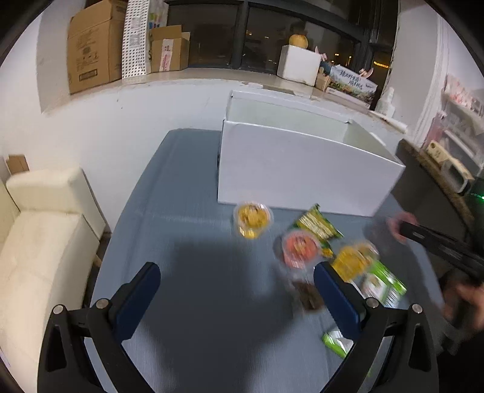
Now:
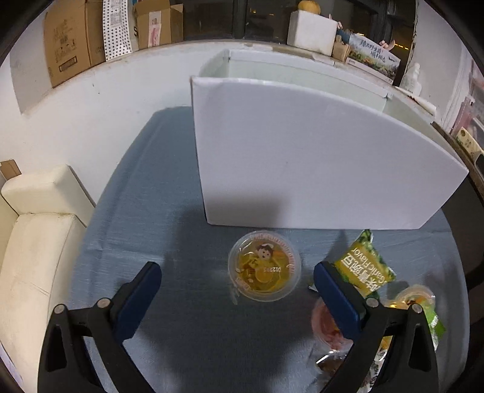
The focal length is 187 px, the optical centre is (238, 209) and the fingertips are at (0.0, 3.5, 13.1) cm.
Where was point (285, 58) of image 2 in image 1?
[273, 98]
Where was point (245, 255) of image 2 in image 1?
[243, 210]
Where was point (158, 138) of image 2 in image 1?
[176, 150]
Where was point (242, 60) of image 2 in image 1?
[241, 98]
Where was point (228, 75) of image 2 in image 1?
[232, 111]
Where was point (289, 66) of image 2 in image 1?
[275, 104]
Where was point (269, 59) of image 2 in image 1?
[262, 98]
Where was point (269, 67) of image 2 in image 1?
[261, 104]
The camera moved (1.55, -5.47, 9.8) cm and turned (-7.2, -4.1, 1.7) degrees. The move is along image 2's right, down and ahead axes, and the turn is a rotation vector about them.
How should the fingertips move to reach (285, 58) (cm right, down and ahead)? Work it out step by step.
Same point in image 1: (273, 98)
Lens distortion: too large to triangulate
Estimated depth: about 19.0 cm
Right of the camera: about 6.5 cm
Down from the camera: about -21.0 cm
From the fingertips = (right, down, depth) - fingertips = (6.5, -21.0, 19.0) - (0.0, 3.5, 13.1) = (6.5, -24.5, 5.9) cm
Between the fingers? no
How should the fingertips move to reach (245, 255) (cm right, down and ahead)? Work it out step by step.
Same point in image 1: (243, 210)
Lens distortion: small
Without the rotation = (243, 210) rotated by (7.2, 4.1, -1.7) degrees = (256, 186)
Shift in y = 186 - 255 = -69 px
Pixels from centre = 186 - 209 = -23 px
Depth = (focal length * move down - pixels from centre * move ahead) / shift = (187 * (-5.47) - (-23) * 9.8) / (-69) = (-1022.89 - (-225.4)) / (-69) = -797.49 / (-69) = 11.6 cm
Right of the camera = (x - centre x) * depth / focal length = (245 - 238) * 11.6 / 187 = 0.4 cm
Down from the camera = (y - centre y) * depth / focal length = (255 - 209) * 11.6 / 187 = 2.9 cm
From the fingertips = (right, down, depth) - fingertips = (0.4, 2.9, 11.6) - (0.0, 3.5, 13.1) = (0.4, -0.6, -1.5) cm
Between the fingers? yes
